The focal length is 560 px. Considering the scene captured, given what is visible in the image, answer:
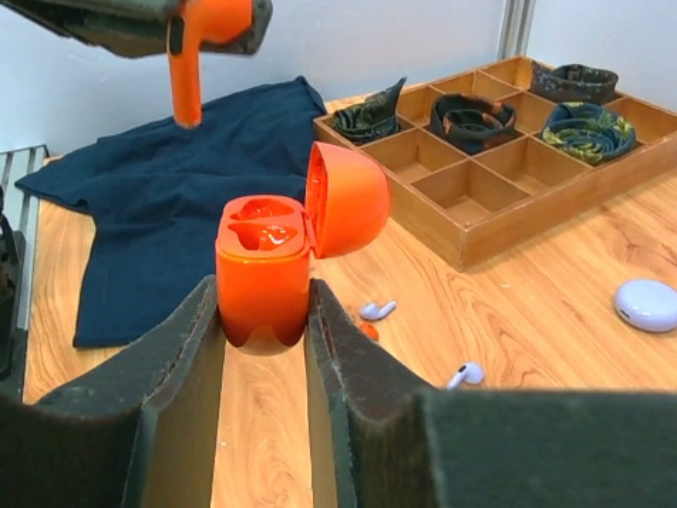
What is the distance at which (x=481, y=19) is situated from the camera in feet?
2.796

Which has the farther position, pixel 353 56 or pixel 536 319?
pixel 353 56

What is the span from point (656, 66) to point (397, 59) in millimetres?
338

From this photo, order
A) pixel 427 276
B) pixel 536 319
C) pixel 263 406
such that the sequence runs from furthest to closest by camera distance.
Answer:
pixel 427 276 → pixel 536 319 → pixel 263 406

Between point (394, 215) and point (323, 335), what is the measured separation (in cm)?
48.0

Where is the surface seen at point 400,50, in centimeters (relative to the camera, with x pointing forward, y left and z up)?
(83.1, -9.3, 30.8)

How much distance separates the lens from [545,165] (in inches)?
23.92

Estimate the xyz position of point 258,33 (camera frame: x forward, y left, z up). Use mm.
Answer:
(113, 17, 46)

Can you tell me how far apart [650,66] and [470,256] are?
1.271 feet

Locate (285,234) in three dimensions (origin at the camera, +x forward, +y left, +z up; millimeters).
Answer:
(118, 12, 4)

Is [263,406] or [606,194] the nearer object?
[263,406]

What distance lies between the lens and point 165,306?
0.474m

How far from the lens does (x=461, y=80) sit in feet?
2.462

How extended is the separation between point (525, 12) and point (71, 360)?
79.2 centimetres

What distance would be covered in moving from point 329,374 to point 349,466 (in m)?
0.031

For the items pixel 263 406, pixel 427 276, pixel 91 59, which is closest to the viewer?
pixel 263 406

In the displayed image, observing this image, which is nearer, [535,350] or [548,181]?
[535,350]

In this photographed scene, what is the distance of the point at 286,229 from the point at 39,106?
2.339 feet

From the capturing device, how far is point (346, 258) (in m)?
0.535

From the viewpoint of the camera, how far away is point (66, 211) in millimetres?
602

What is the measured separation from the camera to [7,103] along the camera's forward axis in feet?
2.200

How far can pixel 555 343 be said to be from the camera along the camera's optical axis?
0.455 metres

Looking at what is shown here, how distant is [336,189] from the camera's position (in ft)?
0.359
